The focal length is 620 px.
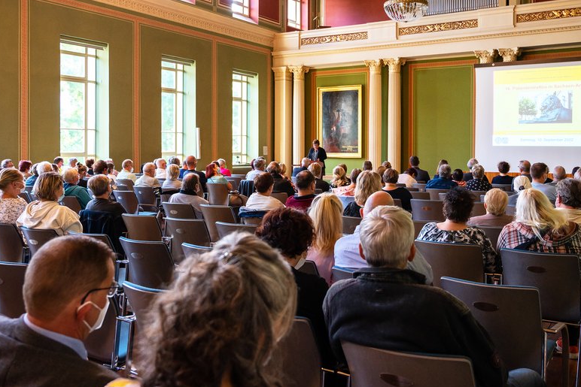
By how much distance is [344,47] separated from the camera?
16442mm

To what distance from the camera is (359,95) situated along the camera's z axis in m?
16.9

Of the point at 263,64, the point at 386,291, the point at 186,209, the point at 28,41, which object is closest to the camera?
the point at 386,291

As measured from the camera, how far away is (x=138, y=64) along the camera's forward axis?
45.6 ft

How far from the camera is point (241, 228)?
4817 millimetres

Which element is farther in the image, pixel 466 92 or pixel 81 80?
pixel 466 92

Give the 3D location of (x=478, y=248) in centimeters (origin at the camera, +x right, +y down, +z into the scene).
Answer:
(110, 32, 367)

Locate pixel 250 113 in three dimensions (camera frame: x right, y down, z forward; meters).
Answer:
(-1.11, -2.24, 17.50)

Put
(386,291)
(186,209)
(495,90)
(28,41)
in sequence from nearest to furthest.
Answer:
(386,291) < (186,209) < (28,41) < (495,90)

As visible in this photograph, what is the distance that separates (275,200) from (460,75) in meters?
11.2

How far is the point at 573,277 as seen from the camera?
137 inches

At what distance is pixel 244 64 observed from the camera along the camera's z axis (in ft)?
54.9

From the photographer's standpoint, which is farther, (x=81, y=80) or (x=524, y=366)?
(x=81, y=80)

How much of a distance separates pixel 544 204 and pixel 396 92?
12.6m

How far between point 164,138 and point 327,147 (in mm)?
4809

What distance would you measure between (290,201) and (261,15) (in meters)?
12.2

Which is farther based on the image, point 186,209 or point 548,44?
point 548,44

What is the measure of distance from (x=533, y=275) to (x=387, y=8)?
9496 mm

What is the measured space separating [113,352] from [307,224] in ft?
3.52

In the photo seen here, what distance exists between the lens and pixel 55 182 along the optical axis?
4666 mm

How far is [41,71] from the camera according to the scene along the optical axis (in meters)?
12.0

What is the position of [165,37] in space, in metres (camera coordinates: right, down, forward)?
(-2.90, -3.64, 14.51)

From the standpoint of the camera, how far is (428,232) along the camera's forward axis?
4.12 metres
